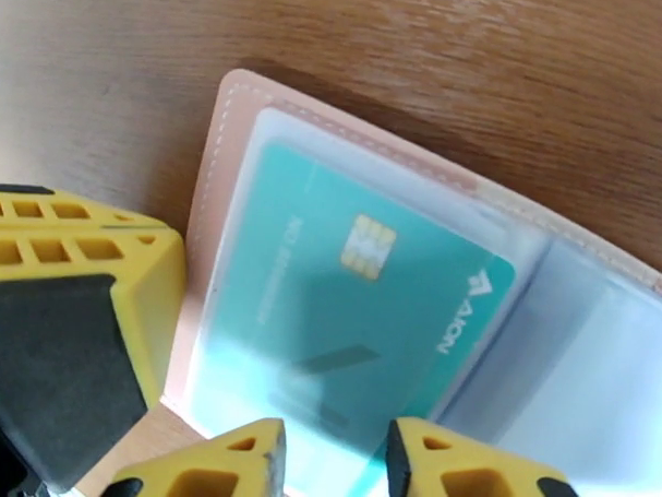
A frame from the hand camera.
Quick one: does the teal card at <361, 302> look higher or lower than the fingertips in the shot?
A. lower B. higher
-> B
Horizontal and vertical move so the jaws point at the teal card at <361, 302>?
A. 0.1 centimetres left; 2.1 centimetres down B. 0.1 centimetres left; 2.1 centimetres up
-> B
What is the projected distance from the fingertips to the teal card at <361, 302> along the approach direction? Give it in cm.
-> 1.7 centimetres.
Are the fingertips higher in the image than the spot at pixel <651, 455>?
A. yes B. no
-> A
